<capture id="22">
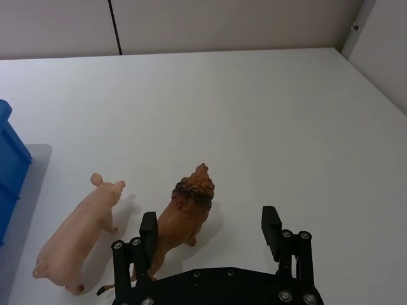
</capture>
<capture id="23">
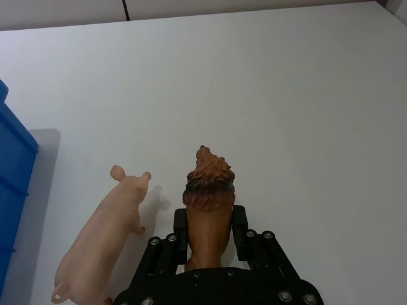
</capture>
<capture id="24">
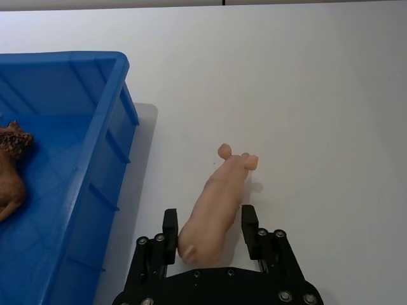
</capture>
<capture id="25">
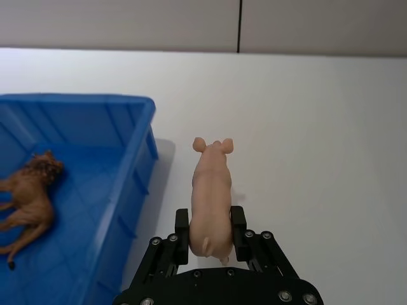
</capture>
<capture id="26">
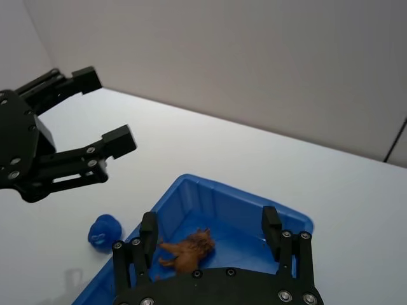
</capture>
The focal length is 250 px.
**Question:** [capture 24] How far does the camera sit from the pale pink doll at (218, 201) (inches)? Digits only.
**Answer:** 6.7

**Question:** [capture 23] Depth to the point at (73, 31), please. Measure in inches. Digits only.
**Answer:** 14.8

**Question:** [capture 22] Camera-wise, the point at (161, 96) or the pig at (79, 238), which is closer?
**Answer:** pig at (79, 238)

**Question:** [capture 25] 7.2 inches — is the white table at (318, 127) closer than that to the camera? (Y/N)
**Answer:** N

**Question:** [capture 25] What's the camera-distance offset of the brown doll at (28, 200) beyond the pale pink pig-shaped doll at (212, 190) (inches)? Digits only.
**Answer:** 2.6

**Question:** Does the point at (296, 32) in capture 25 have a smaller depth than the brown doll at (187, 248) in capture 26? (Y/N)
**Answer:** N

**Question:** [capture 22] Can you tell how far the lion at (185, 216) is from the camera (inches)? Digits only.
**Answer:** 7.3

